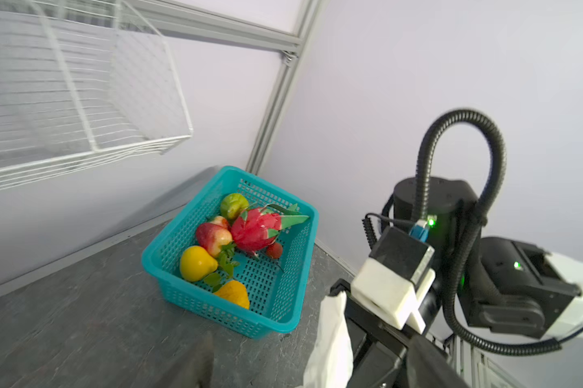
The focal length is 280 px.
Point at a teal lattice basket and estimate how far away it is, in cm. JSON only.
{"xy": [275, 286], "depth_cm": 59.7}
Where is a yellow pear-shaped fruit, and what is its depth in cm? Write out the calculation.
Position in the image: (196, 262)
Endpoints: (183, 252), (206, 275)
Apparent size = sqrt((206 - 183)**2 + (275 - 252)**2) = 33 px
True size ~ 5.7 cm
Distance from the camera = focal length * true size / apparent size = 280 * 5.7 / 33 = 48.4 cm
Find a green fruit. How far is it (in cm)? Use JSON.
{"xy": [234, 203], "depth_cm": 64.8}
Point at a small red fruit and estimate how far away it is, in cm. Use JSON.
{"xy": [275, 249], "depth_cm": 64.5}
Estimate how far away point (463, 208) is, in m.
0.23
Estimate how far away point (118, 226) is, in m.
0.55
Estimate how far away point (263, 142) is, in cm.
82.6
